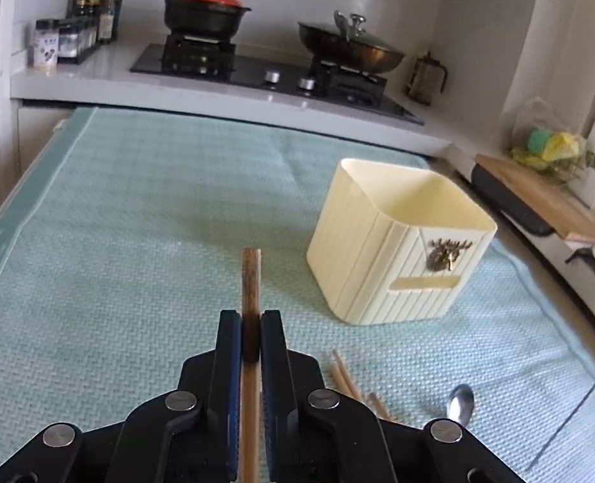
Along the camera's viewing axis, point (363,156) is 0.804 meters out.
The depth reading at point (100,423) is 0.232 meters.
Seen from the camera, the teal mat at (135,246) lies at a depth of 0.394 meters.
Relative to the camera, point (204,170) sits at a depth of 0.575 meters.
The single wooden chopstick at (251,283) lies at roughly 0.142 meters from the camera.
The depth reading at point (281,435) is 0.073 meters.
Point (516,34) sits 0.922 meters from the camera.
